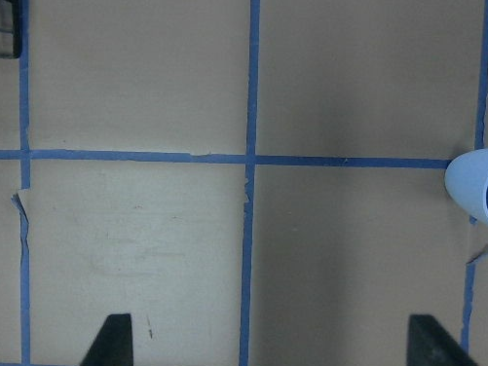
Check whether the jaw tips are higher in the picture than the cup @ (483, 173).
No.
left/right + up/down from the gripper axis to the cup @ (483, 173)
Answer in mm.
The gripper should go 198 mm right and 24 mm up.
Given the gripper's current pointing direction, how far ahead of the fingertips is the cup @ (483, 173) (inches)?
9 in more.
